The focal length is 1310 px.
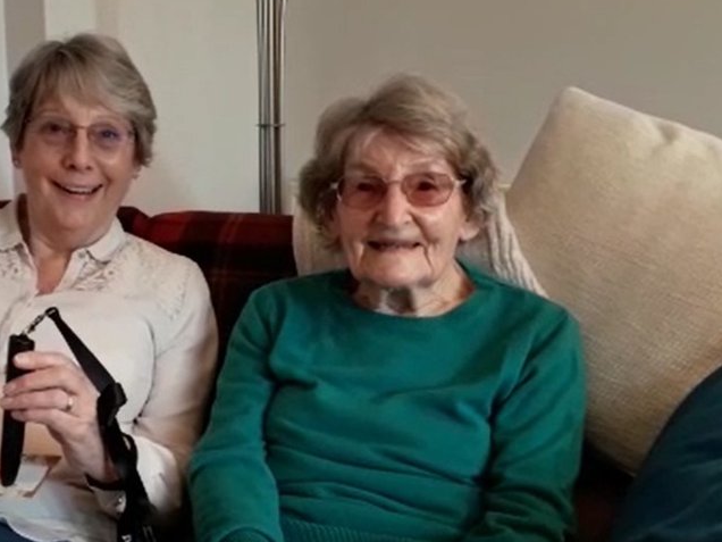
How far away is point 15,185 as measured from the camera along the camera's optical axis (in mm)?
2852

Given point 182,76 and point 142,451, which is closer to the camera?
point 142,451

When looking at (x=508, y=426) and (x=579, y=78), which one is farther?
(x=579, y=78)

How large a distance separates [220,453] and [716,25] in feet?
4.12

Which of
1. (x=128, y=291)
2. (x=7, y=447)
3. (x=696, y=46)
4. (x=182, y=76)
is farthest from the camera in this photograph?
(x=182, y=76)

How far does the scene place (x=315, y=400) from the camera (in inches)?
65.1

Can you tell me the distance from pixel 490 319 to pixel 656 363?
8.5 inches

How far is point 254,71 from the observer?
2.87 metres

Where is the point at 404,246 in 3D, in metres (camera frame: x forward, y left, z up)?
(1.64, -0.05, 0.03)

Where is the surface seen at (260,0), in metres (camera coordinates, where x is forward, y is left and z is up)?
(2.45, 0.19, 0.50)

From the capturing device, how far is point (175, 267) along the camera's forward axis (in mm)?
1876

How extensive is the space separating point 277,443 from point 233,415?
2.7 inches

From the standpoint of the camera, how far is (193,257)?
6.58 ft

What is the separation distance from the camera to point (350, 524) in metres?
1.57

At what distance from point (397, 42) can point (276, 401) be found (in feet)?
3.67

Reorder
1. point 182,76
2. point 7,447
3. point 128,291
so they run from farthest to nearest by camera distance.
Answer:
1. point 182,76
2. point 128,291
3. point 7,447

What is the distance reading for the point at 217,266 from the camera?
199cm

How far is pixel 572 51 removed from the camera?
2.46 m

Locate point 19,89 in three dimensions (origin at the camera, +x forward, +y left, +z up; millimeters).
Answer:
(1865, 490, 261)

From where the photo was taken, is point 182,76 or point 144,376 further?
point 182,76

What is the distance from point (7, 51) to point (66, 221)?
1.08 metres

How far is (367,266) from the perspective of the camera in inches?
65.2

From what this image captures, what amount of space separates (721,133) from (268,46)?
837 mm
